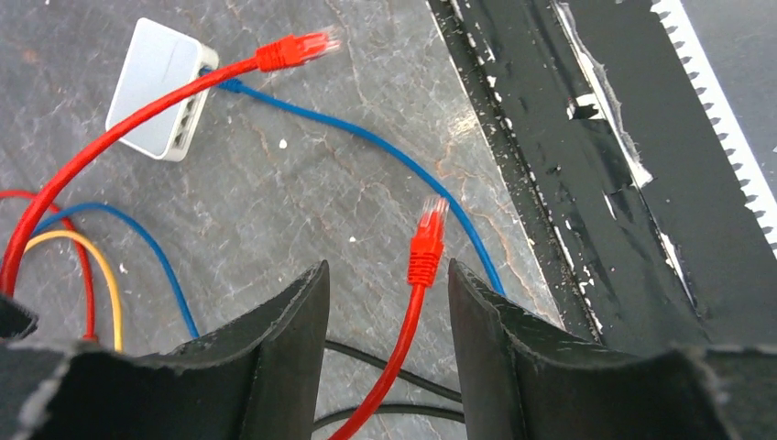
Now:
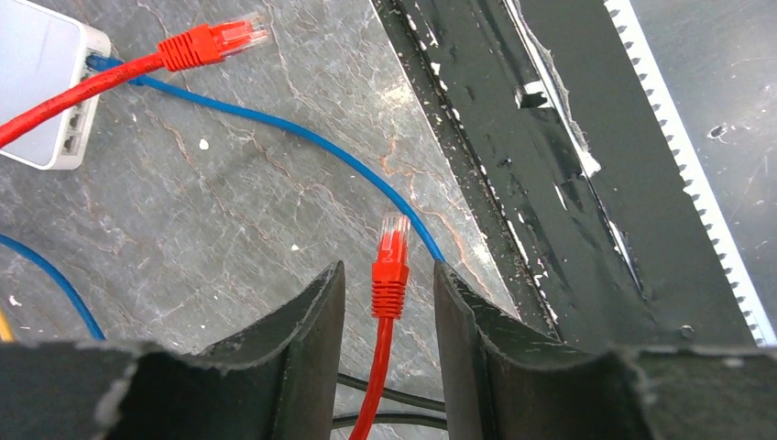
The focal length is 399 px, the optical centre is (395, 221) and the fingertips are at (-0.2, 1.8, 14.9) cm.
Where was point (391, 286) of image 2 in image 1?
[425, 257]
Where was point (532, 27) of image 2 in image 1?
[586, 44]
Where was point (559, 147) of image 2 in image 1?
[609, 157]
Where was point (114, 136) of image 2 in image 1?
[212, 134]
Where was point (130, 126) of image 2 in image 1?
[226, 127]
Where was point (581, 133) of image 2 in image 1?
[633, 144]
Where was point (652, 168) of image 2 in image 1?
[710, 181]
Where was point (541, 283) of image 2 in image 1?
[586, 291]
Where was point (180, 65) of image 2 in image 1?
[270, 67]
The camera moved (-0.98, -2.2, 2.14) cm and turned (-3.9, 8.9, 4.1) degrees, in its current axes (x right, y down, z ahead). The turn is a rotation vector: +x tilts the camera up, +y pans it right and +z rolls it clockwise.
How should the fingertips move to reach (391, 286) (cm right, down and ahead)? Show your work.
Same point in image 1: (425, 257)
Lens distortion: small
Without the rotation = (425, 257) rotated by (3.9, -8.9, -4.1) degrees = (364, 230)
Parallax in y = 230 − 286 = -56 px
Pixels from centre = 230 − 221 = 9 px
Depth = (focal length × move down − pixels from centre × move ahead) ÷ parallax = (399 × (-2.2) − 9 × 2.14) ÷ (-56) = (-877.8 − 19.26) ÷ (-56) = -897.06 ÷ (-56) = 16.0 cm
Right of the camera = (x − centre x) × depth ÷ focal length = (391 − 395) × 16.0 ÷ 399 = -0.2 cm
Down from the camera = (y − centre y) × depth ÷ focal length = (286 − 221) × 16.0 ÷ 399 = 2.6 cm
From the fingertips = (right, down, depth) − fingertips = (-0.2, 2.6, 16.0) − (-0.2, 1.8, 14.9) = (0.0, 0.8, 1.1) cm
Would closing now pinch that exact spot? maybe
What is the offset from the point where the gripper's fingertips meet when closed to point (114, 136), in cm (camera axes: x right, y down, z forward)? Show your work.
Same point in image 1: (212, 134)
Lens distortion: small
Without the rotation = (212, 134) rotated by (3.9, -8.9, -4.1) degrees = (119, 113)
Parallax in y = 113 − 136 = -23 px
Pixels from centre = 113 − 221 = -108 px
Depth = (focal length × move down − pixels from centre × move ahead) ÷ parallax = (399 × (-2.2) − (-108) × 2.14) ÷ (-23) = (-877.8 − (-231.12)) ÷ (-23) = -646.68 ÷ (-23) = 28.1 cm
Right of the camera ≈ -20.1 cm
Down from the camera ≈ -6.1 cm
From the fingertips = (right, down, depth) − fingertips = (-20.1, -6.1, 28.1) − (-0.2, 1.8, 14.9) = (-19.9, -7.9, 13.2) cm
Would closing now pinch that exact spot? no
